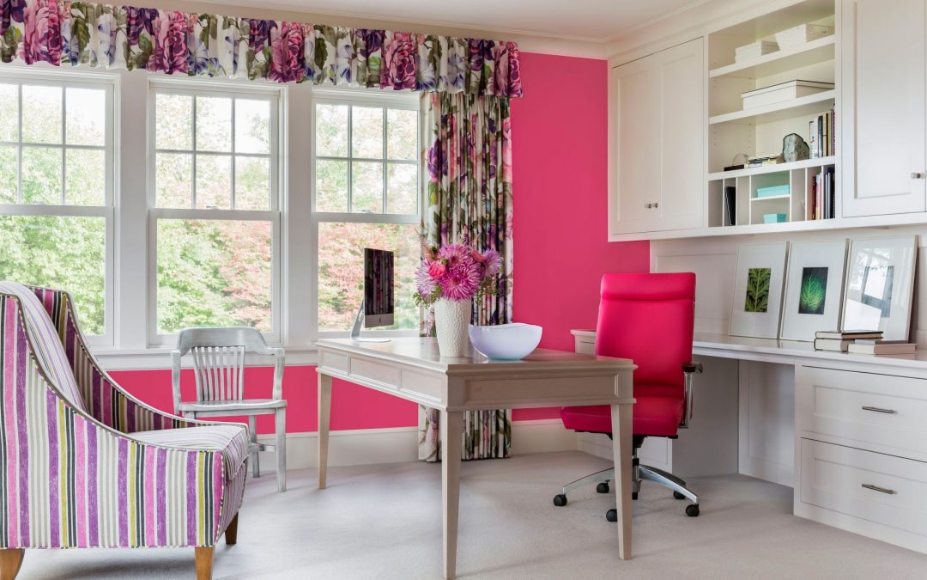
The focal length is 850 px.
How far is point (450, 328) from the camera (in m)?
3.19
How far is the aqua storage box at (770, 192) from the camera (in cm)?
433.2
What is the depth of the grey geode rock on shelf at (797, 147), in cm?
423.8
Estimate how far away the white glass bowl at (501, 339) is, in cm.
306.2
